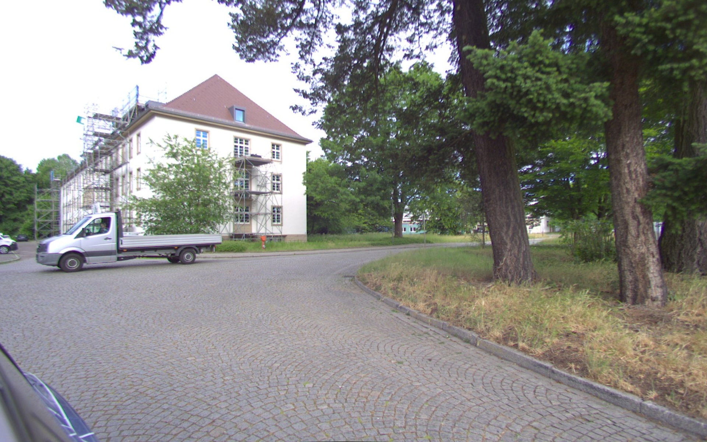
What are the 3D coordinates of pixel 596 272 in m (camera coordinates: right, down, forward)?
(4.68, 0.96, 6.92)

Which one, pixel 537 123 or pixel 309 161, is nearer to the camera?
pixel 537 123

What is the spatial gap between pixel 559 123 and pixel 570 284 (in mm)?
2746

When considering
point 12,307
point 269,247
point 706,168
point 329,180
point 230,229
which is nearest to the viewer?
point 706,168

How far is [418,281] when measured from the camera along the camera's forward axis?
816cm

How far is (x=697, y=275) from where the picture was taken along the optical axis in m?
5.98

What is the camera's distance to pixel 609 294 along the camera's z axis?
578cm

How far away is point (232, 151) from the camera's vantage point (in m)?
37.8

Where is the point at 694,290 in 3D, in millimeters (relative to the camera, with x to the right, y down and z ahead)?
(4931, 985, 5231)

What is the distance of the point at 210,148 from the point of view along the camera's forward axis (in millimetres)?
36246

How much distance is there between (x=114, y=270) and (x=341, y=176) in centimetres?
2221

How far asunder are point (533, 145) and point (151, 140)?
116ft

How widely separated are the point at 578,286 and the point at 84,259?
16.3 metres

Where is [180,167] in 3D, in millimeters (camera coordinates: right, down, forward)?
(-12961, -3930, 28413)

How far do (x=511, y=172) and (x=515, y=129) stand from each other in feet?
5.02

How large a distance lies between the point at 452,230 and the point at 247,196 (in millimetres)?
37988

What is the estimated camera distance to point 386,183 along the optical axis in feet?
112

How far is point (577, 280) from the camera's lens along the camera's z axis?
22.2 ft

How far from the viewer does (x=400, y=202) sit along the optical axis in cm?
3812

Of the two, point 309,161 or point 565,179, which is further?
point 309,161

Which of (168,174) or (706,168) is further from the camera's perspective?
(168,174)

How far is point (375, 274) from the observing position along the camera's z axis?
1159 cm

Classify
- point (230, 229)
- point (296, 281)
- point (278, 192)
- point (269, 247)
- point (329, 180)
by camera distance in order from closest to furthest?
point (296, 281)
point (269, 247)
point (329, 180)
point (230, 229)
point (278, 192)
